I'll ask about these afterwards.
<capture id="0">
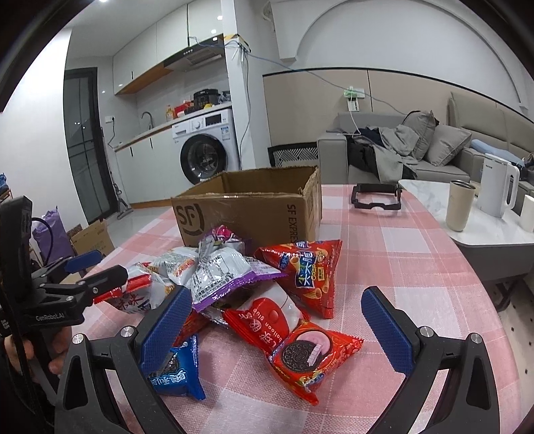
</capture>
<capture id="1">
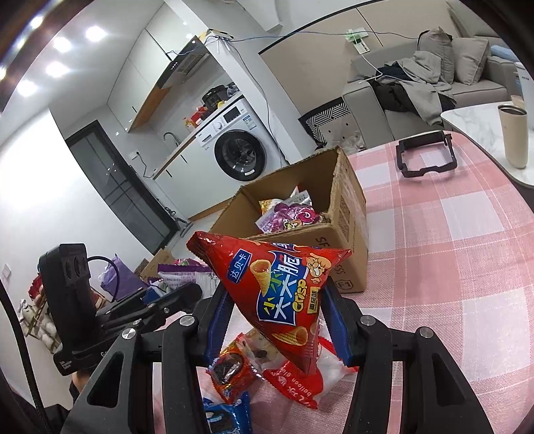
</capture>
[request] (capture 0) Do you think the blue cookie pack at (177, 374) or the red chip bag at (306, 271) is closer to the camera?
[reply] blue cookie pack
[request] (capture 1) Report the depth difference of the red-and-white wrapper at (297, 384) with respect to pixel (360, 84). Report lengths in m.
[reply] -0.948
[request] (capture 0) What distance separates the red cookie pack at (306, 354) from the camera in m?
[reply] 0.144
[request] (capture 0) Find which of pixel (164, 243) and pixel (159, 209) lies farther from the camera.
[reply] pixel (159, 209)
